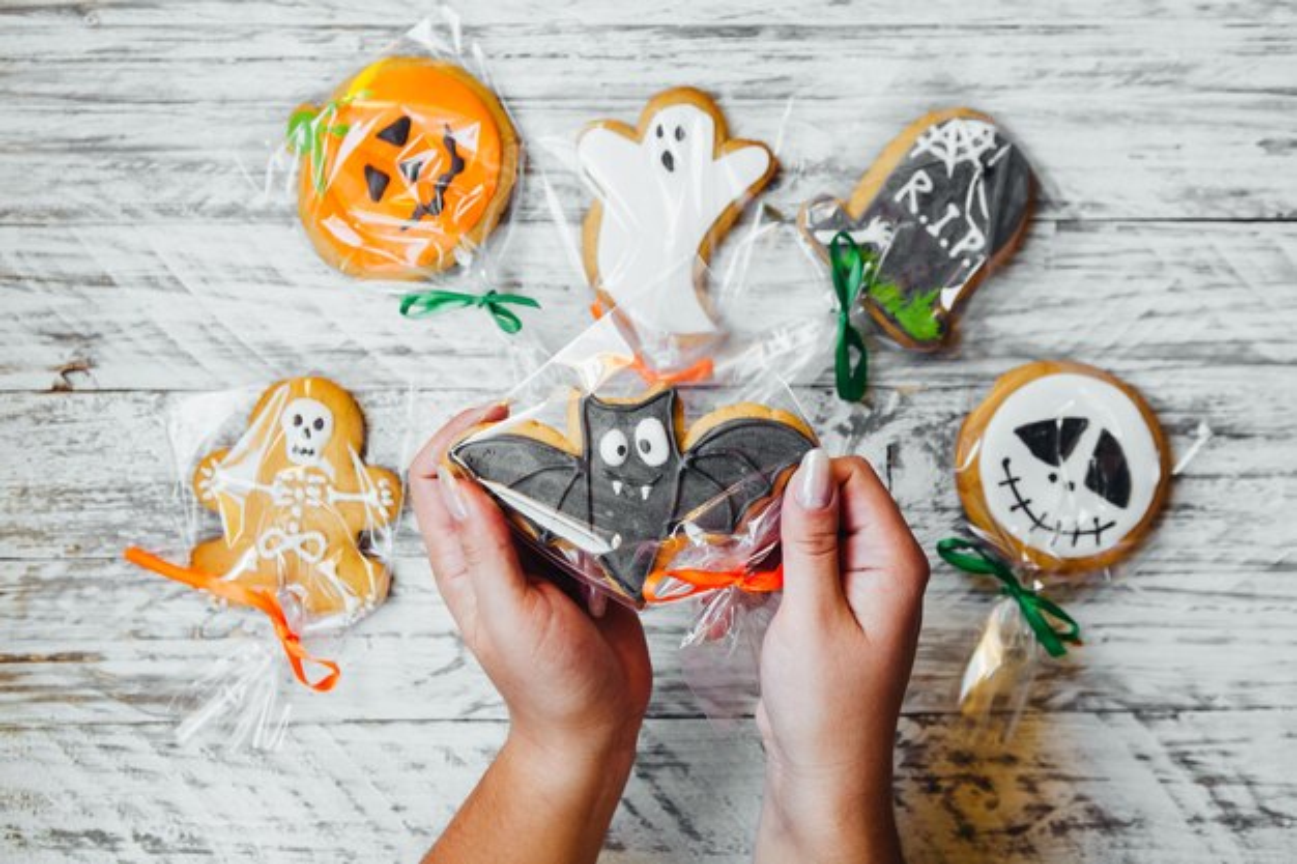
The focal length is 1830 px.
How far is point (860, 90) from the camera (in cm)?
73.2
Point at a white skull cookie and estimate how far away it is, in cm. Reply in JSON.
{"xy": [299, 502], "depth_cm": 72.7}
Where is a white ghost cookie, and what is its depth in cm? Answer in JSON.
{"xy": [664, 208], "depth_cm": 72.2}
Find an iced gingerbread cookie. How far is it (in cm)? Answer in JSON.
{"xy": [637, 477], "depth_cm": 61.9}
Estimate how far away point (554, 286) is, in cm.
73.3
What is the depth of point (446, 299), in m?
0.71
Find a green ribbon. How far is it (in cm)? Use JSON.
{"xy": [848, 295], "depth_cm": 70.4}
